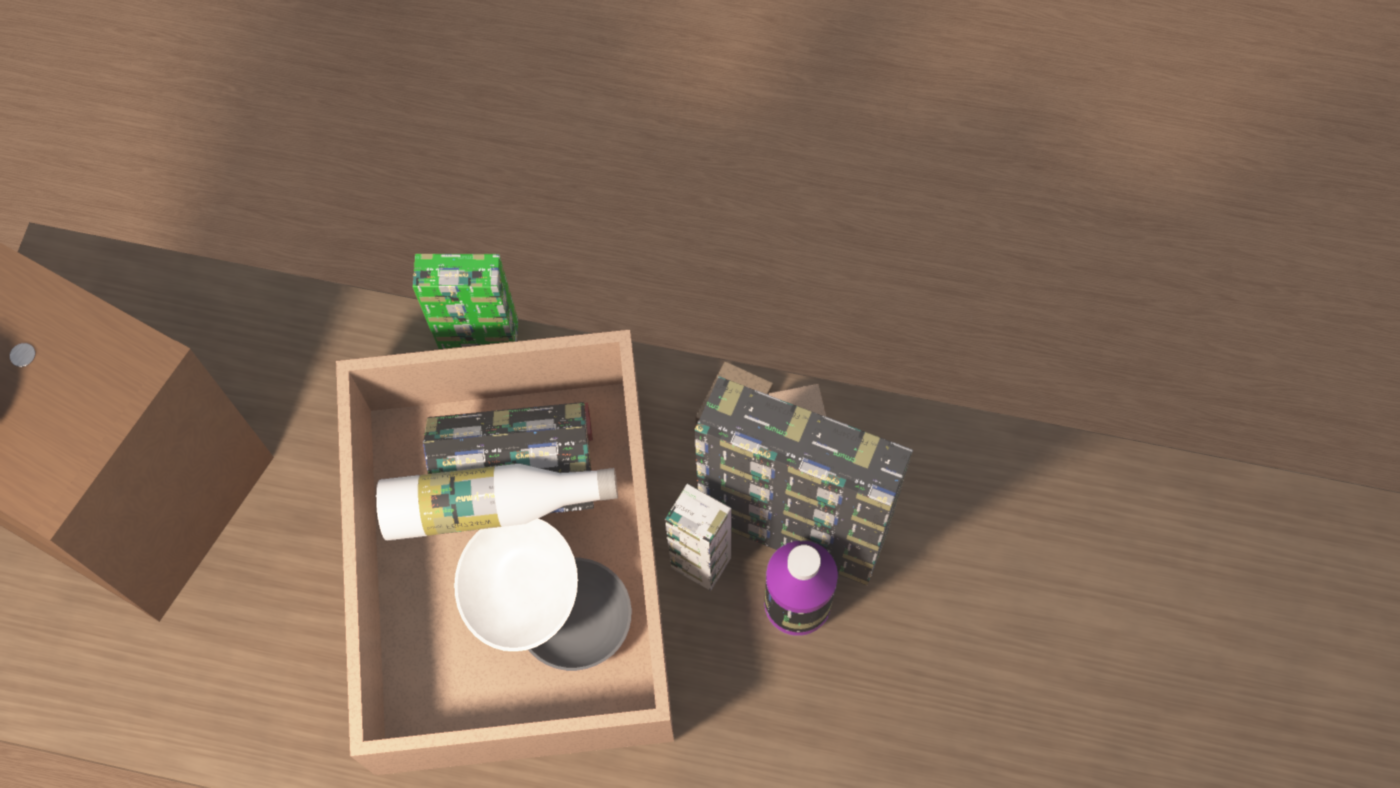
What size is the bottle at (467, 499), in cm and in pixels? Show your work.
Physical size ≈ 23.3 cm
Opposite edges: (377, 510), (616, 483)
Apparent size = √((616 - 377)² + (510 - 483)²) = 241 px
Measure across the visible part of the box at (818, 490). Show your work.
Physical size ≈ 19.0 cm
Opposite edges: (696, 443), (891, 518)
Apparent size = √((891 - 696)² + (518 - 443)²) = 209 px
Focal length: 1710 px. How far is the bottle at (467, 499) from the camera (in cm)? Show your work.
Distance = focal length × physical size / apparent size = 1710 × 23.3 / 241 = 165.3 cm
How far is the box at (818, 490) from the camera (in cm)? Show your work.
Distance = focal length × physical size / apparent size = 1710 × 19.0 / 209 = 155.5 cm
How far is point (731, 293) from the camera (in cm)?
273.1
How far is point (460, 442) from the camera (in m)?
1.696
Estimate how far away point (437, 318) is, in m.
1.793
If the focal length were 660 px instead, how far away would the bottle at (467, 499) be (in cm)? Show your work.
Distance = focal length × physical size / apparent size = 660 × 23.3 / 241 = 63.8 cm
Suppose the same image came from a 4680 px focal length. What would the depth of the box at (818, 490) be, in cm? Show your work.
Distance = focal length × physical size / apparent size = 4680 × 19.0 / 209 = 425.5 cm
